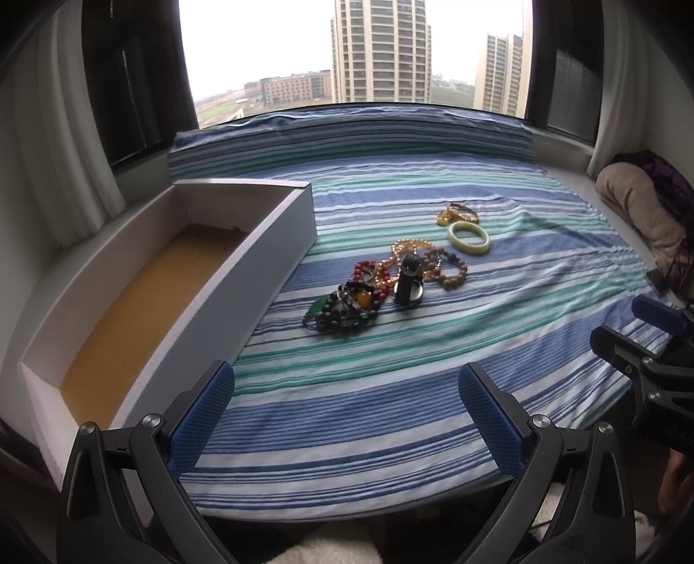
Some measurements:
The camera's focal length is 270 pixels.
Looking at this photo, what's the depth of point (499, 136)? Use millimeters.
682 mm
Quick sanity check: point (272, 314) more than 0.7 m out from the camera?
no
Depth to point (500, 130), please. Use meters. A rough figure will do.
0.67 m
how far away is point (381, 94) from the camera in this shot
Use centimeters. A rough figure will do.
72 cm
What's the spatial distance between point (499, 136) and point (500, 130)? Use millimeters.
21 mm
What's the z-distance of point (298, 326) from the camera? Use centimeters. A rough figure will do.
32 cm
